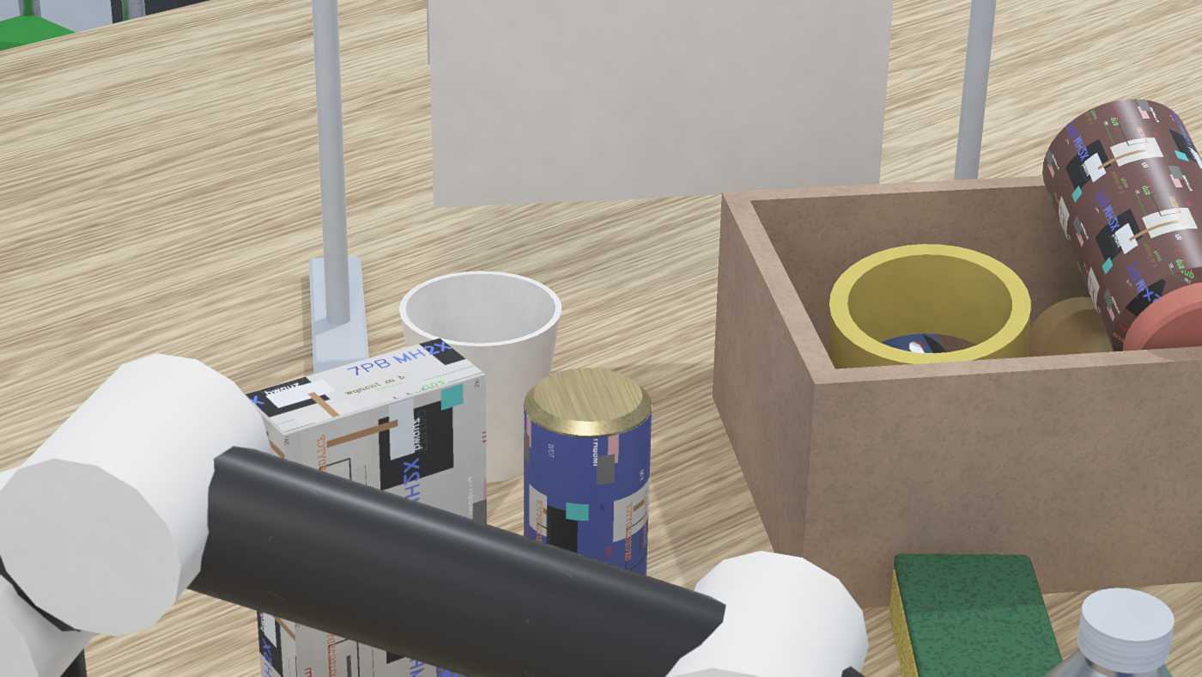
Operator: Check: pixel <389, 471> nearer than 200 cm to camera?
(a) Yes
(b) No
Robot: a
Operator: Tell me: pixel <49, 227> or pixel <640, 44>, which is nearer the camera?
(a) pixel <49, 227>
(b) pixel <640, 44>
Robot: b
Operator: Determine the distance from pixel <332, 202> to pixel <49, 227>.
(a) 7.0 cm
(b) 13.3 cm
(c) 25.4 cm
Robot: c
